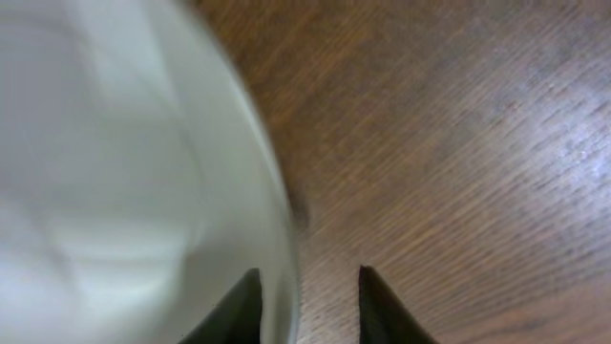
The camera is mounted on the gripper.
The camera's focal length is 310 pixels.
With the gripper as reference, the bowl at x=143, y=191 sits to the left.
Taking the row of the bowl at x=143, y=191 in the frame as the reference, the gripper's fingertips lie below it.
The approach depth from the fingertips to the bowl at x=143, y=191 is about 3 centimetres.
